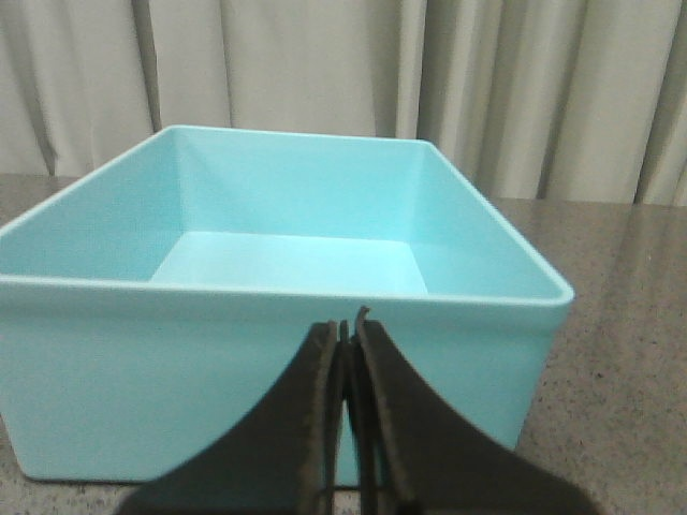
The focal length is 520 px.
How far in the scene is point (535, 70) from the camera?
0.665 metres

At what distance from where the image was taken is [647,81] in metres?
0.664

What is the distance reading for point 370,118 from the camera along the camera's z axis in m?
0.668

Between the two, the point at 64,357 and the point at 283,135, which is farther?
the point at 283,135

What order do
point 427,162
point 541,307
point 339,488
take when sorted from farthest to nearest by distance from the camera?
point 427,162, point 339,488, point 541,307

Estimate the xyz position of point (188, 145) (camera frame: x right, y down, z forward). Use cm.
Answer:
(-14.1, -8.0, 47.9)

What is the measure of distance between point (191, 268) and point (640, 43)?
0.597 meters

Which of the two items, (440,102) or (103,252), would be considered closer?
(103,252)

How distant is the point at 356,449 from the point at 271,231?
1.359ft

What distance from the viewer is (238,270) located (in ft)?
1.434

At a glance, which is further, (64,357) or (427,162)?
(427,162)

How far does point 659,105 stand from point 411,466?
77.5 cm

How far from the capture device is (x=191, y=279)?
16.43 inches

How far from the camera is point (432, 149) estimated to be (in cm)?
46.4

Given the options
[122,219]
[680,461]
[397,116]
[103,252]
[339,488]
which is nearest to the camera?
[339,488]

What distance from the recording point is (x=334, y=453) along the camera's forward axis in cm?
9.7

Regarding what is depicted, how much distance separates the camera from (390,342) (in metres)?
0.109

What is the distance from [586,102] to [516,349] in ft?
1.934

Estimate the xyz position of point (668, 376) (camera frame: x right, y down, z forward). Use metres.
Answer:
(0.208, 0.091, 0.341)

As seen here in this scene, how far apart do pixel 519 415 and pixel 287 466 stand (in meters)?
0.188

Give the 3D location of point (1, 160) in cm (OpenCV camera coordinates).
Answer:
(-42.0, -9.0, 65.0)

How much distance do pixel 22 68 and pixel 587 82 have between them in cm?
69.6

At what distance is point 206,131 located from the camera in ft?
1.563
